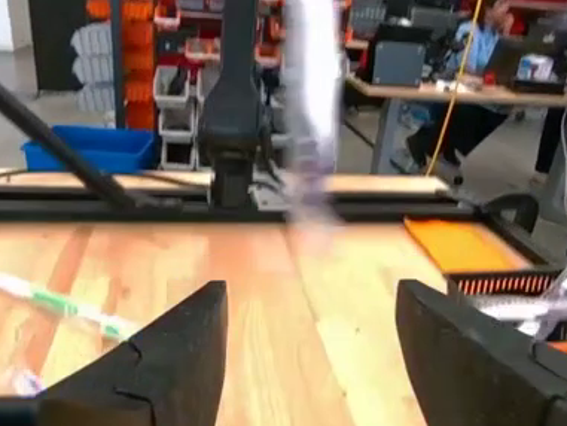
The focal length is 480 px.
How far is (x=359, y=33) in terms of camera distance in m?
2.110

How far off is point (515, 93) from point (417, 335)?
2574mm

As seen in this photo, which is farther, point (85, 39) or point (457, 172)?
point (457, 172)

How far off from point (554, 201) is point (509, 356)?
3.125 metres

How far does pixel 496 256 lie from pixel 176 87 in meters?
1.796

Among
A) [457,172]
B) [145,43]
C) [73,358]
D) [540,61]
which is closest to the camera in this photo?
[73,358]

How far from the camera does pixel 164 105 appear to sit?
2103 mm

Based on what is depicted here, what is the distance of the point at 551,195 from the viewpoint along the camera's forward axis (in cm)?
282.9

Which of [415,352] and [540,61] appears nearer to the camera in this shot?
[415,352]

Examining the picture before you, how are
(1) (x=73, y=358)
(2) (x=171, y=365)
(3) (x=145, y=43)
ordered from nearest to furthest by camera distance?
1. (2) (x=171, y=365)
2. (1) (x=73, y=358)
3. (3) (x=145, y=43)

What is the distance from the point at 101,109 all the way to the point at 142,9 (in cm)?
57.7

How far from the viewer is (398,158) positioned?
9.887 ft

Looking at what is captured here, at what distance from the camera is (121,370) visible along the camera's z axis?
6.3 centimetres

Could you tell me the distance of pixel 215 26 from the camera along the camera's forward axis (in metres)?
2.047

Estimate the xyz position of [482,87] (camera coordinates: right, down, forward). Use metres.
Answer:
(0.955, -0.604, 2.340)

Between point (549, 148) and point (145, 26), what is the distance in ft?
8.662

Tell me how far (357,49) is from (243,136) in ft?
5.778

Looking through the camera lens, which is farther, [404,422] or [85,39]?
[85,39]

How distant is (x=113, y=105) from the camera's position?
8.031ft

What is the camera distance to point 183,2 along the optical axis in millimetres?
1980

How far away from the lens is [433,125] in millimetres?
2879

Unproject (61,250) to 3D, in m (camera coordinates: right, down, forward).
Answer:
(-0.250, 0.043, 0.528)

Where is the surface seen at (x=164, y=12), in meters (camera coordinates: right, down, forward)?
(-0.508, -0.851, 2.020)
